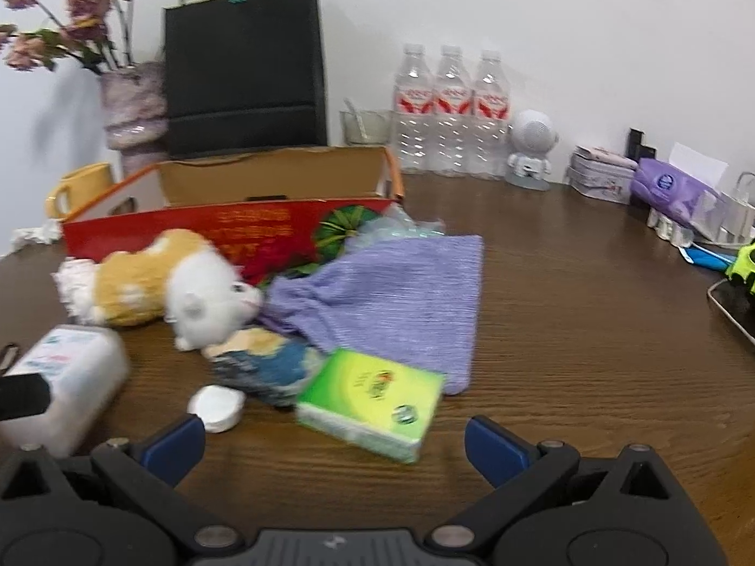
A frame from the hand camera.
(1) If the box drawn around the green tissue pack near (x=373, y=402) is expanded until it covers the smooth yellow mug near (x=81, y=185) too, which vertical edge of the box stays where it was, the left or right one?
Solution: Right.
(2) Cropping steadily from the right border, which object starts losing pixels first: the smooth yellow mug near (x=81, y=185) or the green tissue pack near (x=373, y=402)?
Solution: The green tissue pack.
